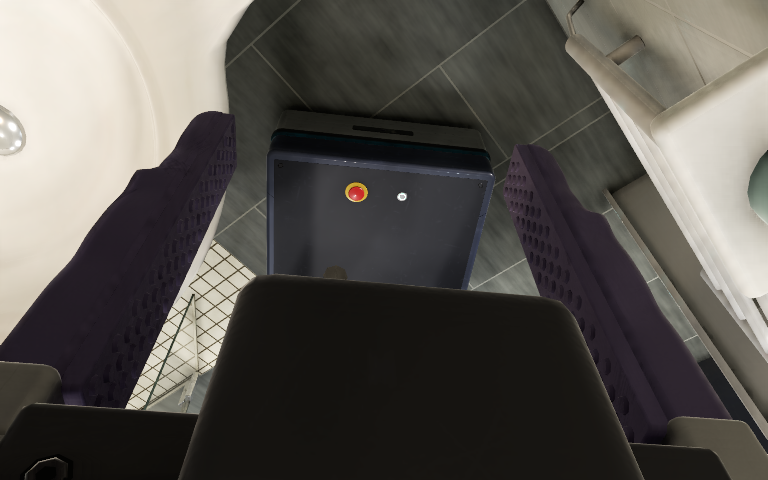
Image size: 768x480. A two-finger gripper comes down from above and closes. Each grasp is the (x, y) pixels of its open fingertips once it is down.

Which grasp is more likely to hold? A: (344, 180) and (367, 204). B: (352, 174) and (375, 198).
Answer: A

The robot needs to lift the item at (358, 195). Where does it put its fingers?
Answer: [[342, 191], [369, 192]]

